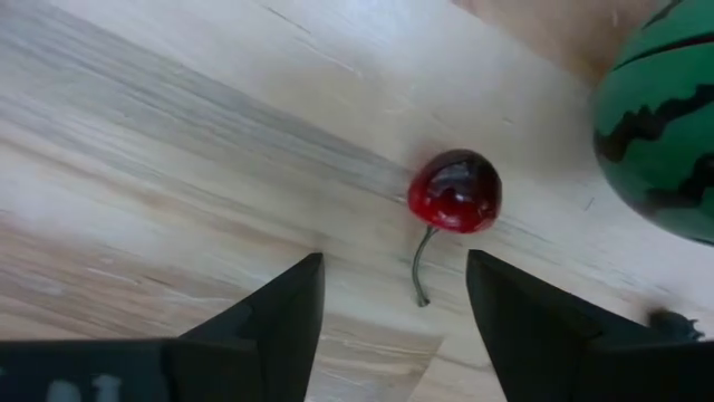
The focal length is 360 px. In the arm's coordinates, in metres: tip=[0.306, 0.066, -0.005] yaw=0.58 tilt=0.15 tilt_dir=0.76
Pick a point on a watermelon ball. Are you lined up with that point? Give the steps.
Watermelon ball: pixel (661, 130)
Where the gripper would land: (390, 259)
Offset right in the picture ≈ 0.045 m
Offset up in the picture ≈ 0.045 m
Picture right, in the arm's axes = (cos(yaw), sin(yaw)) = (cos(0.58), sin(0.58)) = (0.836, 0.548)
Picture up, in the arm's axes = (-sin(yaw), cos(yaw)) = (-0.548, 0.836)
Move = offset right × picture right + offset up × picture up = 0.045 × (0.836, 0.548) + 0.045 × (-0.548, 0.836) = (0.013, 0.062) m
New position = tip + move = (0.306, 0.066) + (0.013, 0.062) = (0.319, 0.128) m
Distance to move = √(0.013² + 0.062²) = 0.063 m
Lined up (within 0.02 m)? 0.063 ≥ 0.02, so no
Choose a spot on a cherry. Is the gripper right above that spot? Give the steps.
Cherry: pixel (454, 192)
Where the gripper would land: (390, 259)
Offset right in the picture ≈ 0.013 m
Offset up in the picture ≈ 0.026 m
Picture right, in the arm's axes = (cos(yaw), sin(yaw)) = (cos(0.58), sin(0.58)) = (0.836, 0.548)
Picture up, in the arm's axes = (-sin(yaw), cos(yaw)) = (-0.548, 0.836)
Move = offset right × picture right + offset up × picture up = 0.013 × (0.836, 0.548) + 0.026 × (-0.548, 0.836) = (-0.003, 0.029) m
New position = tip + move = (0.306, 0.066) + (-0.003, 0.029) = (0.303, 0.095) m
Distance to move = √((-0.003)² + 0.029²) = 0.029 m
Lined up (within 0.02 m)? 0.029 ≥ 0.02, so no
